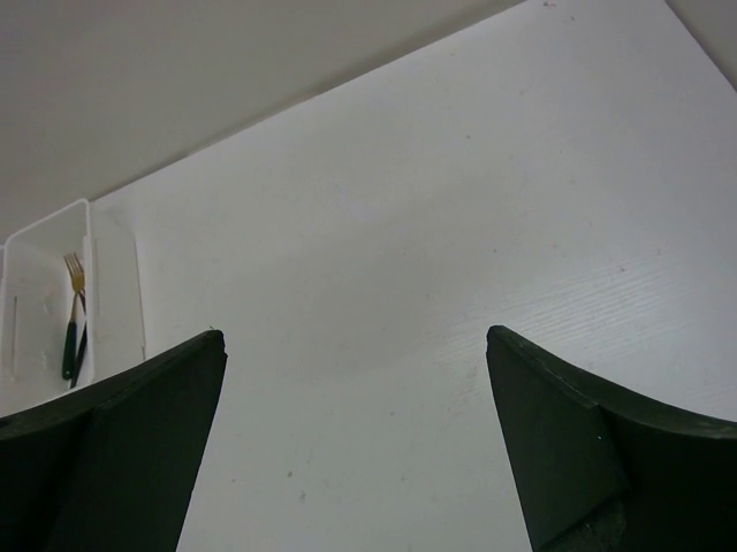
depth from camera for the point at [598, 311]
about 43.7 cm
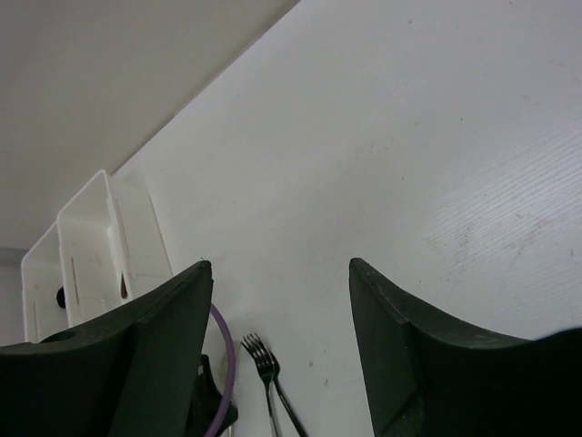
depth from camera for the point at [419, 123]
about 41.2 cm
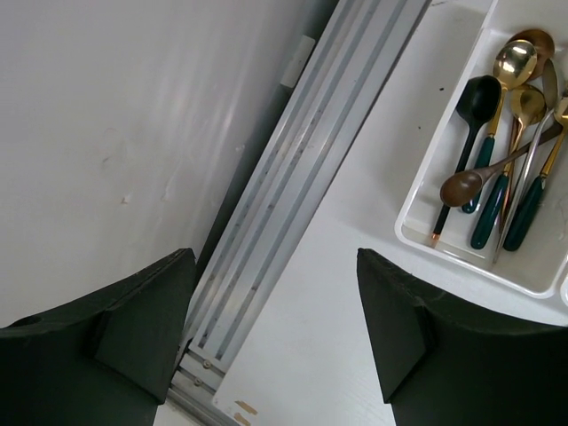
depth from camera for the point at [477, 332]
about 5.7 cm
